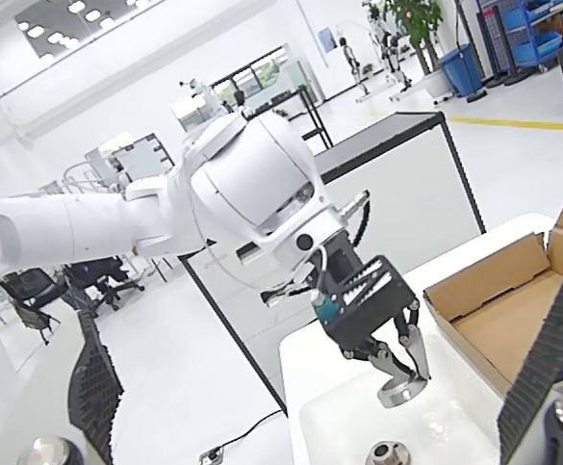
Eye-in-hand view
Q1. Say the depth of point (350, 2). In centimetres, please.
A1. 659.5 centimetres

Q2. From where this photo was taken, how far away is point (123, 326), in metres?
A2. 4.543 metres

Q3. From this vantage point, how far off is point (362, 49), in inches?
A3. 265.0 inches

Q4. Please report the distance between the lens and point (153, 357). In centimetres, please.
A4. 347.8 centimetres

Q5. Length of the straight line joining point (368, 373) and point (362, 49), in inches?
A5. 264.3 inches

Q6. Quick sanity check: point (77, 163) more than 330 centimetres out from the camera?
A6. Yes

